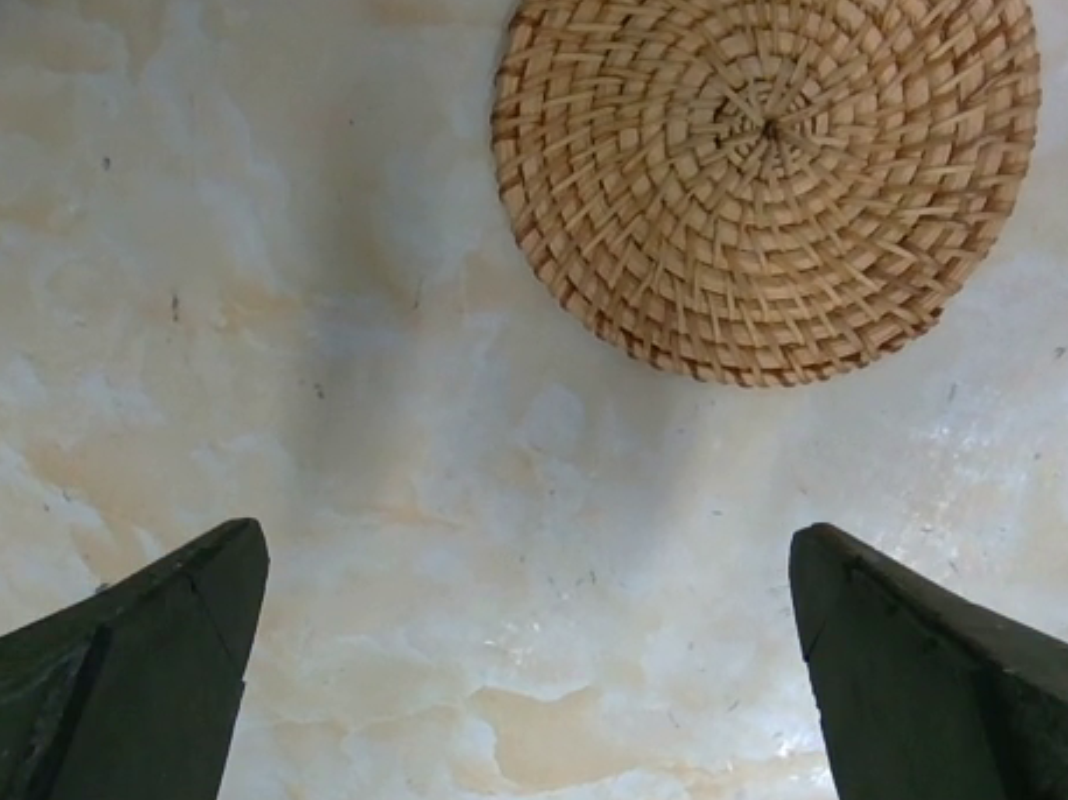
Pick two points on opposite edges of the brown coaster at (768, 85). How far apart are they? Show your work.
True size ~ 10.6 cm
Edges: (493, 127), (1034, 127)
Size in pixels = 1034 - 493 = 541 px
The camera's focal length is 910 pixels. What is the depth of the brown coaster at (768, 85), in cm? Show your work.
Distance = focal length * true size / size in pixels = 910 * 10.6 / 541 = 17.8 cm
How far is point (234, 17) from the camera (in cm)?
19.1
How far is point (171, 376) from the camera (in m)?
0.210
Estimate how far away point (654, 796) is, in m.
0.222
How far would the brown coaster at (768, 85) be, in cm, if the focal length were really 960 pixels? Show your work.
Distance = focal length * true size / size in pixels = 960 * 10.6 / 541 = 18.8 cm
